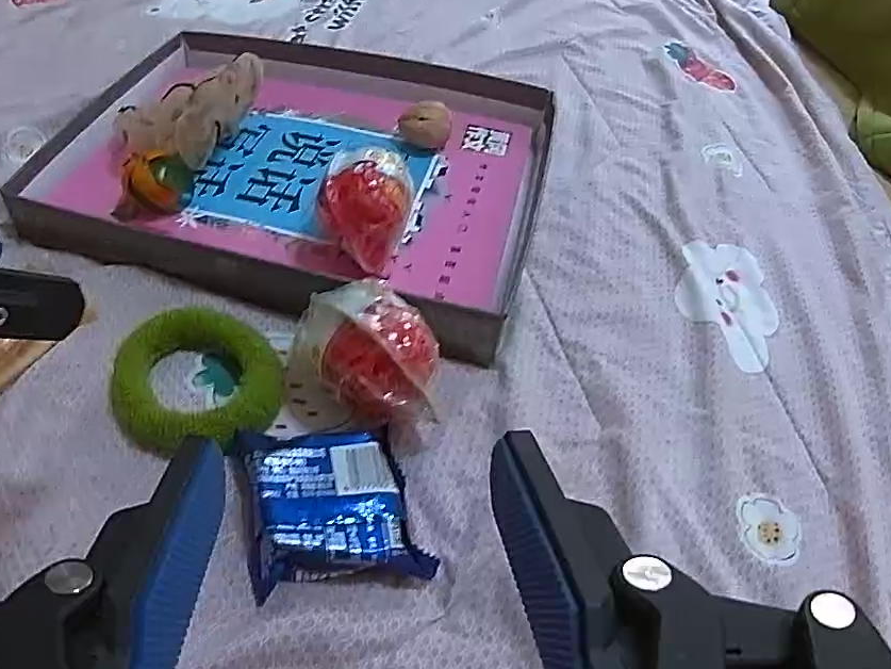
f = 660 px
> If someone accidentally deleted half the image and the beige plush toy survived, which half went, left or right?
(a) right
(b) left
a
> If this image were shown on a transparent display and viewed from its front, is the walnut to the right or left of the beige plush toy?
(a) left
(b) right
b
